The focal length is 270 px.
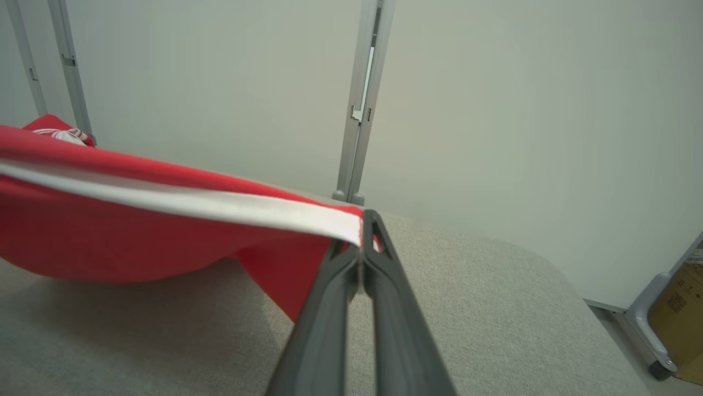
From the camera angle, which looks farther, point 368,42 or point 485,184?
point 485,184

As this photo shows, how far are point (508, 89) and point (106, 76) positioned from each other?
1175 mm

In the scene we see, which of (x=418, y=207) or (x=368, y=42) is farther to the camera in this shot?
(x=418, y=207)

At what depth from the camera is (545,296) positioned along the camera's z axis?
0.359 metres

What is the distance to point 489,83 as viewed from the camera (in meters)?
0.645

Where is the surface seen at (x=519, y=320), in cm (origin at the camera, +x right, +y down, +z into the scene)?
(19.0, 13.9, 30.6)

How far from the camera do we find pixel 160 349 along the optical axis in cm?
21.6

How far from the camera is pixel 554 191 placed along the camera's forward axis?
0.706 metres

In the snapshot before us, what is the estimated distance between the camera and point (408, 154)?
2.466 ft

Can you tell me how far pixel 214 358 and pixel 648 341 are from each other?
105.5 centimetres

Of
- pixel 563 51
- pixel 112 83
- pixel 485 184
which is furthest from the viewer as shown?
pixel 112 83

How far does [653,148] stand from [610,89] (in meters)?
0.183

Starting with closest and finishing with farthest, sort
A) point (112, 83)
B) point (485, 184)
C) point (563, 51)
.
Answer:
1. point (563, 51)
2. point (485, 184)
3. point (112, 83)

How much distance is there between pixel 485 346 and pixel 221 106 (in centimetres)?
84.6

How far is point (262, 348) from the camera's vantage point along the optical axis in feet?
0.754

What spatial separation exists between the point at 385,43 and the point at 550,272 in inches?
23.29

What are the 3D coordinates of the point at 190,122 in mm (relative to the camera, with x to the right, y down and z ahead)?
(-501, -234, 832)

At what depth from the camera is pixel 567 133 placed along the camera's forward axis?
0.648m

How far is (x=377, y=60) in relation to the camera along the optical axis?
0.675 metres

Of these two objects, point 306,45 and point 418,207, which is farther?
point 418,207

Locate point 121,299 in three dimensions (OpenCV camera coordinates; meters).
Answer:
(-0.216, 0.095, 0.246)

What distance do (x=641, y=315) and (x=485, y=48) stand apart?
33.53 inches

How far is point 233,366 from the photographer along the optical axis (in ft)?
0.704
